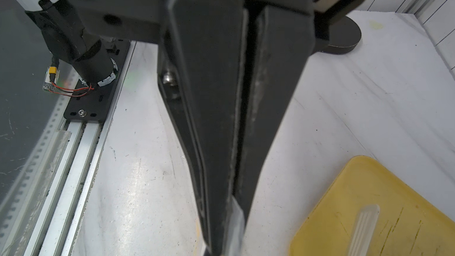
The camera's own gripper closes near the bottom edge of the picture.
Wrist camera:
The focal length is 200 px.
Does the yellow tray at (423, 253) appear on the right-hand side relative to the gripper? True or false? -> True.
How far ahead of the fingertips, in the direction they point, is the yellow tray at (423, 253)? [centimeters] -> Close to 12.1cm.
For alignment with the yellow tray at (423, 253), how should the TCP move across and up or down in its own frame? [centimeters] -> Go 28.7cm right and 17.8cm down.
